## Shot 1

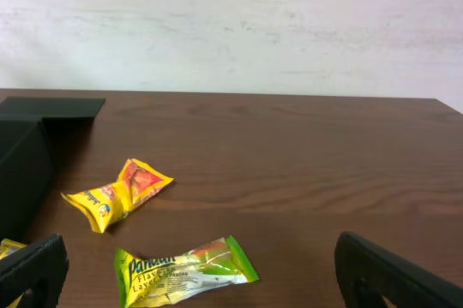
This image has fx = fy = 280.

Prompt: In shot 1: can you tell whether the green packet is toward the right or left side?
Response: left

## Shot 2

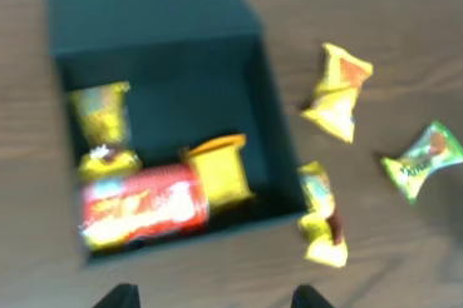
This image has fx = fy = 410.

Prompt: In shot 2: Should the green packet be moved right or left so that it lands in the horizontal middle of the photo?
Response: left

